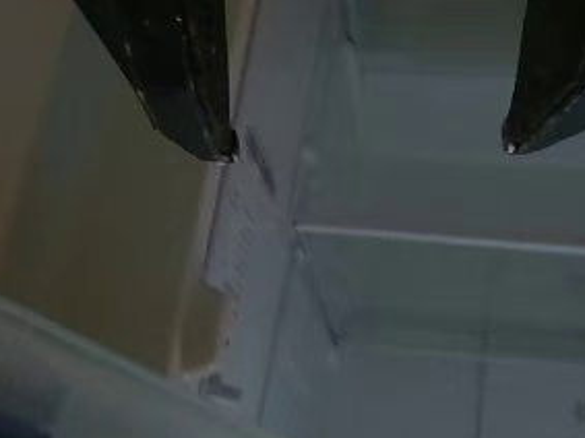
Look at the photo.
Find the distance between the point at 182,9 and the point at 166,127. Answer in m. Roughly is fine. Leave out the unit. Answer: 0.02
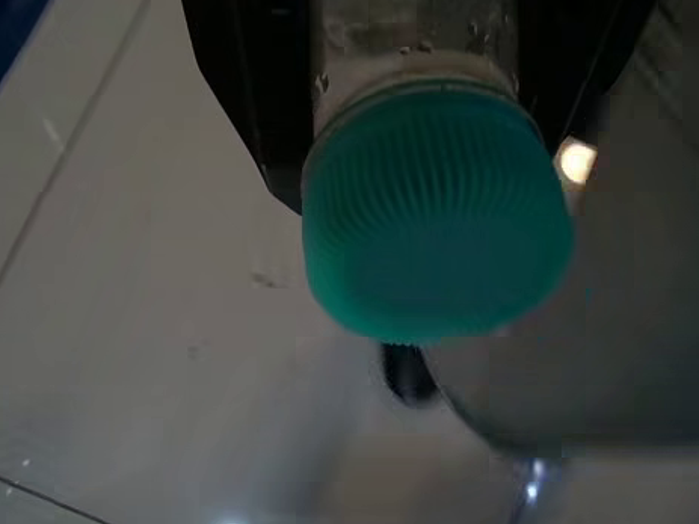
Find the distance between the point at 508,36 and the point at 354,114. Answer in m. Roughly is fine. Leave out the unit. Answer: 0.02
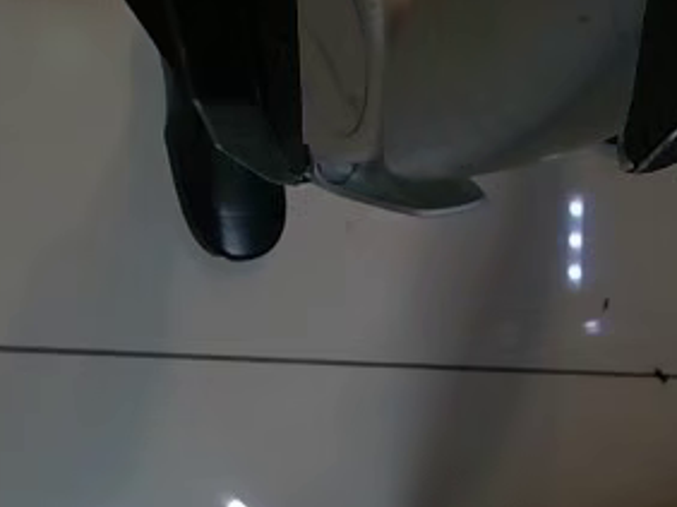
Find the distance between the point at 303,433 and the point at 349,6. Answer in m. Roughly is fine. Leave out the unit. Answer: 0.36
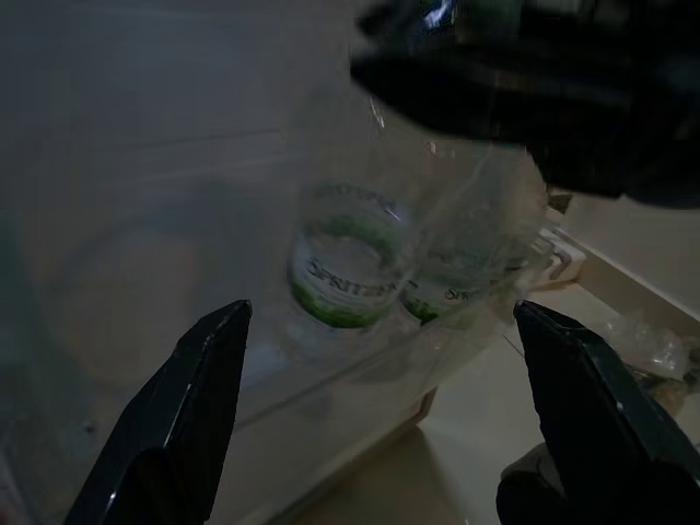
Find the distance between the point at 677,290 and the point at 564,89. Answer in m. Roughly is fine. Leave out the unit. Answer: 0.95
